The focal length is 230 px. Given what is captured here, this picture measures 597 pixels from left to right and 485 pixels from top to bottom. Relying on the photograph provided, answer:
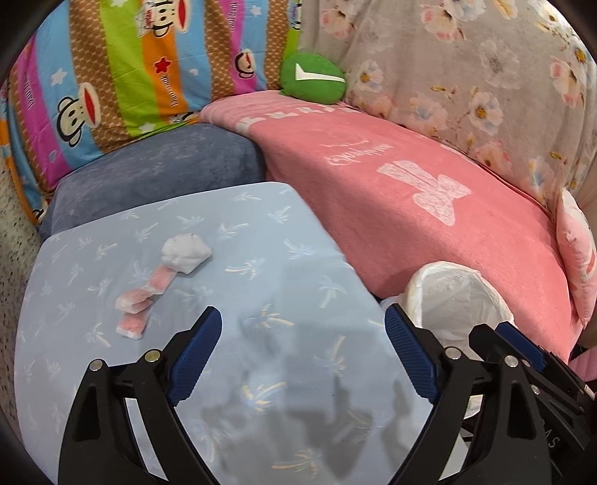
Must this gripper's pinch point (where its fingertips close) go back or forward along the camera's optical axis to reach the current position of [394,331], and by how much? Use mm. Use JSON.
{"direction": "back", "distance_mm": 29}

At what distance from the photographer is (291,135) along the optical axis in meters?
0.587

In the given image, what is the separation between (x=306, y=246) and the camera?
0.356m

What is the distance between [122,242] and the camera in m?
0.311

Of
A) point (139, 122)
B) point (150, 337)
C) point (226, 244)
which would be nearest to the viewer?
point (150, 337)

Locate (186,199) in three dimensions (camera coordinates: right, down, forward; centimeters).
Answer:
(-23.3, -8.9, 41.0)

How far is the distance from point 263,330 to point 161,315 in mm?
135

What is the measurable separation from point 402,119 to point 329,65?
478 millimetres

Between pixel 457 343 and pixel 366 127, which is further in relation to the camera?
pixel 366 127

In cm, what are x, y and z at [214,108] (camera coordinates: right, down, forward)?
(-36.9, -56.1, 77.6)

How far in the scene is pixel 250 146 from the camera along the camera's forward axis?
26.32 inches

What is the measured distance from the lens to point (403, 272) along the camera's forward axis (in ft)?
1.445

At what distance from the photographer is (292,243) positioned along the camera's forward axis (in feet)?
1.177

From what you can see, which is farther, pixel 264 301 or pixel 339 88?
pixel 339 88

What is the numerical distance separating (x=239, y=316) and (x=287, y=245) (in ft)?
0.444

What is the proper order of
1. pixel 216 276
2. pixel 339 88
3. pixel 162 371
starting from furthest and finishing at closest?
pixel 339 88 → pixel 216 276 → pixel 162 371

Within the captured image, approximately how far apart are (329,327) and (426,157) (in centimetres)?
62.8

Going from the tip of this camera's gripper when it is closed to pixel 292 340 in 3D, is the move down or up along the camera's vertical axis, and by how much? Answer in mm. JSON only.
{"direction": "down", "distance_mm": 75}

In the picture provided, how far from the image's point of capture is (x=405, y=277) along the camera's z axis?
17.27 inches

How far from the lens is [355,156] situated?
52.5cm

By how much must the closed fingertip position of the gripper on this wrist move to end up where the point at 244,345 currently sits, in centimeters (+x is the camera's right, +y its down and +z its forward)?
(-6.6, 7.9, 10.6)

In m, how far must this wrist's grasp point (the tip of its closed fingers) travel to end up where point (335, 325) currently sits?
0.157

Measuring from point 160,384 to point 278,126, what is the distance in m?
0.708

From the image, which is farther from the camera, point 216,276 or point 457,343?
point 457,343

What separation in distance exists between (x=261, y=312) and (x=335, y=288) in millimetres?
105

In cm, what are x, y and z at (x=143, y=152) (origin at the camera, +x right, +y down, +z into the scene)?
(-54.3, -31.2, 59.5)

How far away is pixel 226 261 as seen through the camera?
31.7 cm
